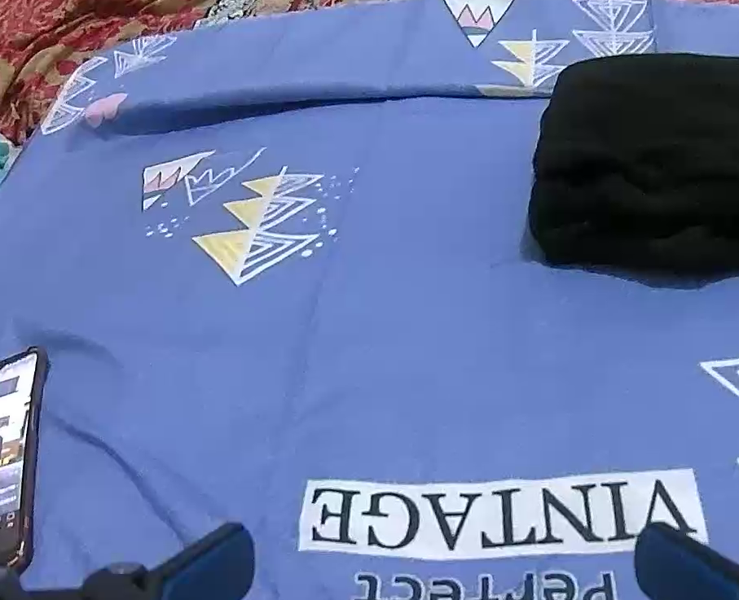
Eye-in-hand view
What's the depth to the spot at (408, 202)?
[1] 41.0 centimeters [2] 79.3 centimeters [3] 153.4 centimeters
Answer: [1] 41.0 centimeters
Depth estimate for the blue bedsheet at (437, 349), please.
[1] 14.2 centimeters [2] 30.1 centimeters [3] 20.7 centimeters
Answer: [2] 30.1 centimeters
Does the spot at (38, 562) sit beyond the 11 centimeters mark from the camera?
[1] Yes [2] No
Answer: [1] Yes
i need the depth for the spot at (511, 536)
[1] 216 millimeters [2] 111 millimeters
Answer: [1] 216 millimeters
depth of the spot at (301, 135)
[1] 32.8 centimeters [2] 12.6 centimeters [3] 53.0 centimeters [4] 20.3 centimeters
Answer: [3] 53.0 centimeters
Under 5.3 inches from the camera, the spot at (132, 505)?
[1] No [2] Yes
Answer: [1] No
